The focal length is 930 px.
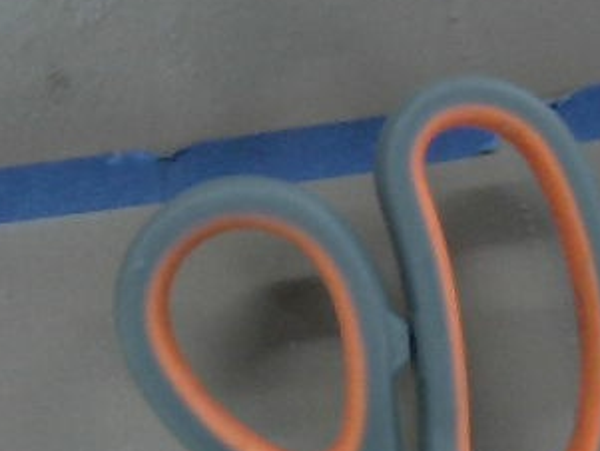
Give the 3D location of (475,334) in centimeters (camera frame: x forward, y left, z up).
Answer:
(17.2, -3.3, -2.0)

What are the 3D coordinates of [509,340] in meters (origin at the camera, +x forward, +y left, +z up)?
(0.172, -0.040, -0.022)

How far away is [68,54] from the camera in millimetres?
173

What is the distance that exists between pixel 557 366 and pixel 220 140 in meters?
0.076

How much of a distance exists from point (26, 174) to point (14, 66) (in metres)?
0.019

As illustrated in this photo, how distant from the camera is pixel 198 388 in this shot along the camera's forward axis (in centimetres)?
15.0

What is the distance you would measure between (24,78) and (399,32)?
0.068 meters

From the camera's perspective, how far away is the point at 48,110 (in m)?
0.173

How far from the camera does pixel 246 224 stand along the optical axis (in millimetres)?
152

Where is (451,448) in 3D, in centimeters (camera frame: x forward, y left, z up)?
(14.0, -2.3, -3.4)

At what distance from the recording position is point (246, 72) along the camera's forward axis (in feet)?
0.567

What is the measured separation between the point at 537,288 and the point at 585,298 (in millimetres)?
14

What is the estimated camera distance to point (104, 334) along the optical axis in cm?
17.2

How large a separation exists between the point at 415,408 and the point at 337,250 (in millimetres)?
32

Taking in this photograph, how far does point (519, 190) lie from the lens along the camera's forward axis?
17.3 cm

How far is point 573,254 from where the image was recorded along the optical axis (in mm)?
161

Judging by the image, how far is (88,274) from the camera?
0.172 m

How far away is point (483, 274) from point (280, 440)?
0.049 metres
